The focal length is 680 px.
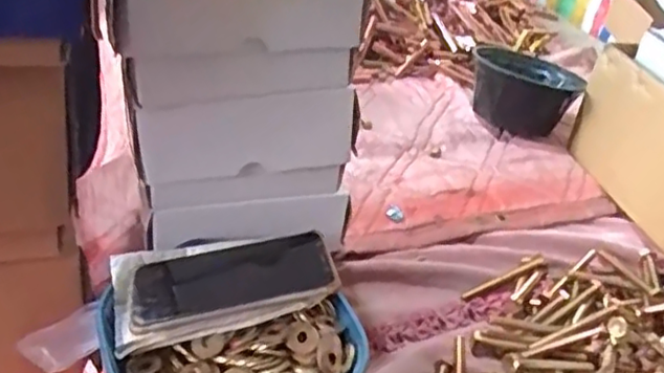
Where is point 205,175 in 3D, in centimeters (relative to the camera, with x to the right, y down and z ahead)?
(-10.3, -0.9, 55.5)

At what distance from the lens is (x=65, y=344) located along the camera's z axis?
51.4 centimetres

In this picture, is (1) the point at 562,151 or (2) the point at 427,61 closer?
(1) the point at 562,151

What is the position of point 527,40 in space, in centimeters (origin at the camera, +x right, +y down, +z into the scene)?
(35.2, -26.3, 122.6)

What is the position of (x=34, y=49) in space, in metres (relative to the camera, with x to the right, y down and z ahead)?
(-0.169, -0.078, 0.386)

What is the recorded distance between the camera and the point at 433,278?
69.6cm

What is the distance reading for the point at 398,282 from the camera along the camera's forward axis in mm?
690

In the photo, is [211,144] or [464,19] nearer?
[211,144]

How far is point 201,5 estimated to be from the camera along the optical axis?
1.516 feet

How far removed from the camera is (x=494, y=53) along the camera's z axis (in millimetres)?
997

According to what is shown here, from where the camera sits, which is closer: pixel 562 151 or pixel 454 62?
pixel 562 151

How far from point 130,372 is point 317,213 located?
0.194 metres

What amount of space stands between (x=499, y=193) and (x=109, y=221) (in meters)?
0.452

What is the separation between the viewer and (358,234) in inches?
28.79

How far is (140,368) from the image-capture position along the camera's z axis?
50.0 cm

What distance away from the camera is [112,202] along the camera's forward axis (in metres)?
0.708

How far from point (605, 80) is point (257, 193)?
1.681 feet

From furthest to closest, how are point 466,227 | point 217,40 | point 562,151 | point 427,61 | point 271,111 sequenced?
point 427,61, point 562,151, point 466,227, point 271,111, point 217,40

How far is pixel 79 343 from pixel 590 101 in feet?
2.228

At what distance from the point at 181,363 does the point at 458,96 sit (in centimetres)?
63.7

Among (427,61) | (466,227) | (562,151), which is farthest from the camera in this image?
(427,61)

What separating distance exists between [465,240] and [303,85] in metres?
0.309

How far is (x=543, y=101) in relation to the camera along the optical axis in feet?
3.035
